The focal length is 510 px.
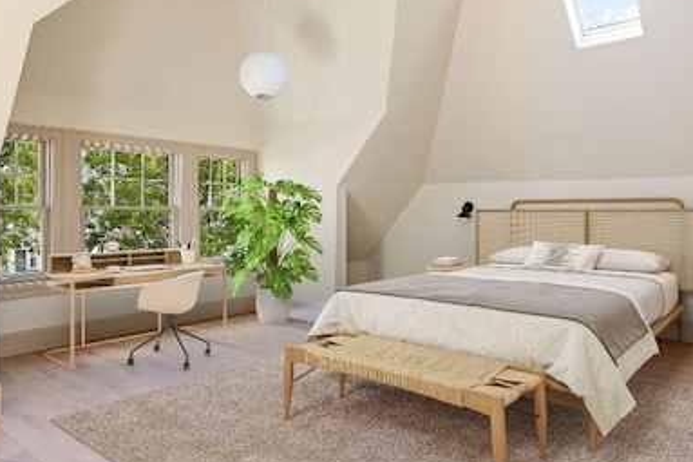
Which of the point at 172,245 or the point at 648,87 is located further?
the point at 172,245

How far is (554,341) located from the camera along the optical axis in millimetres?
2522

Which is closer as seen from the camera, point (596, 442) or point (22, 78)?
point (596, 442)

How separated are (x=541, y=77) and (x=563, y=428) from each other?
312 cm

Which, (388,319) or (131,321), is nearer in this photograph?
(388,319)

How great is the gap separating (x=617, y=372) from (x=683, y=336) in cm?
252

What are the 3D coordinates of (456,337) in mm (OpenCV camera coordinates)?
(648, 610, 2895)

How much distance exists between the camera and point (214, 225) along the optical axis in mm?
6051

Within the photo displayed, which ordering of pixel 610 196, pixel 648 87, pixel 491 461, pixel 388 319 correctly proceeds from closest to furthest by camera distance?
pixel 491 461 → pixel 388 319 → pixel 648 87 → pixel 610 196

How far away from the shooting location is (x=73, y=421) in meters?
3.18

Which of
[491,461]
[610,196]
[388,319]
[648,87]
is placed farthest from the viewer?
[610,196]

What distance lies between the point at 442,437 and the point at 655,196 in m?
3.32

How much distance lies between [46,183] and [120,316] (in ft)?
4.50

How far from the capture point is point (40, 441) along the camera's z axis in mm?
2964

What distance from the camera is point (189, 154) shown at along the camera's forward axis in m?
5.64

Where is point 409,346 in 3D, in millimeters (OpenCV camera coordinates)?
(386, 671, 2975)

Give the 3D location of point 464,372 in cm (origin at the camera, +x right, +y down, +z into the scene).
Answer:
(59, 69, 248)

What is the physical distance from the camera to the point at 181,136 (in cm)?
552

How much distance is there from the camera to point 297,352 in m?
3.02

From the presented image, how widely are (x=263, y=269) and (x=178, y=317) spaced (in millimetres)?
1008

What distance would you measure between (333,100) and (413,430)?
3419mm

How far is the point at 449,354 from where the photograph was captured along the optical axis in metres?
2.82

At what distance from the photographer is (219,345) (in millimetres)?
4745
